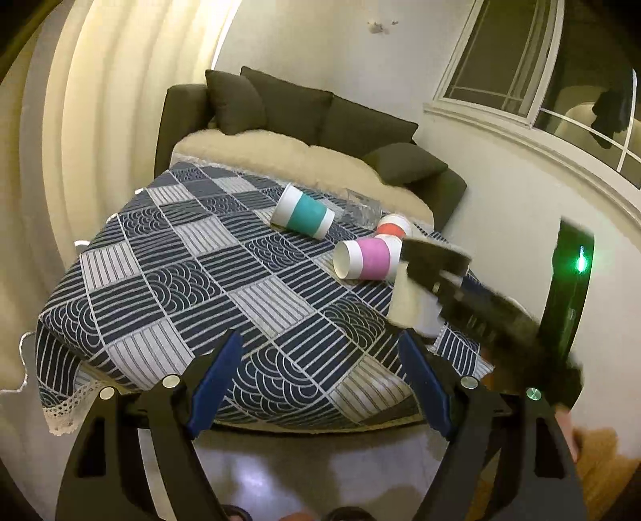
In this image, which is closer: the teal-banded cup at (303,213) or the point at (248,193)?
the teal-banded cup at (303,213)

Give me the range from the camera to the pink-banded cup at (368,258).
0.337 m

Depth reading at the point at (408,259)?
0.205 m

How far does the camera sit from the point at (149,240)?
0.278 m

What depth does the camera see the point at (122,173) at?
0.749 m

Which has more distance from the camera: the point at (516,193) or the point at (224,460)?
the point at (516,193)

